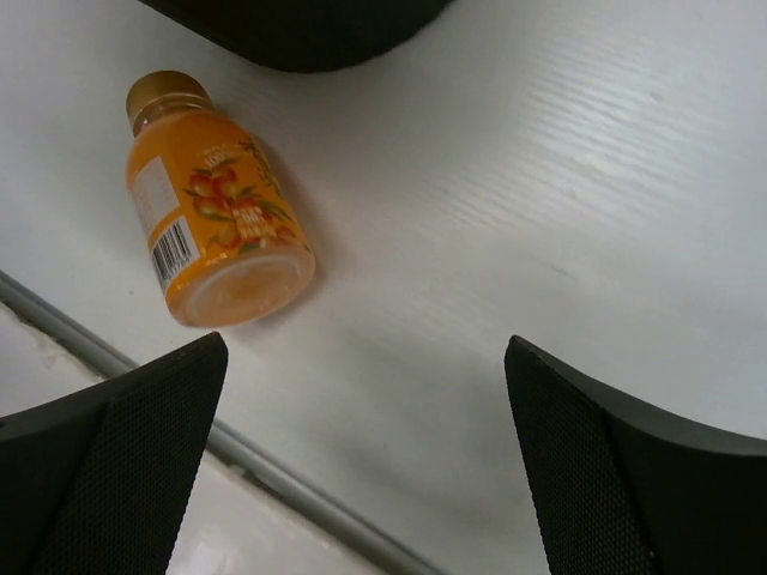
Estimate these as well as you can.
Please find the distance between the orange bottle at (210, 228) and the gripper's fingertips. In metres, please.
It's 0.075 m.
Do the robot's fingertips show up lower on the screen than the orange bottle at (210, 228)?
Yes.
